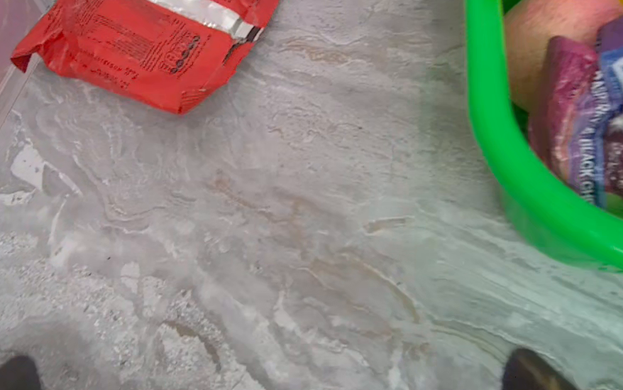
* **distance camera to the point at [272, 8] (cm):** 34.2
* **distant one of the point at [599, 213], the point at [316, 117]:** point at [316, 117]
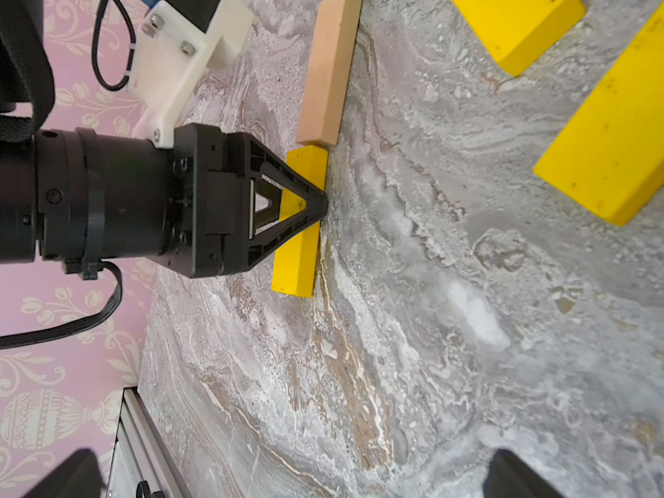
* **distance camera to the point at [539, 392] (cm):** 15.5
* **distant one of the point at [384, 129], the point at [525, 455]:** point at [384, 129]
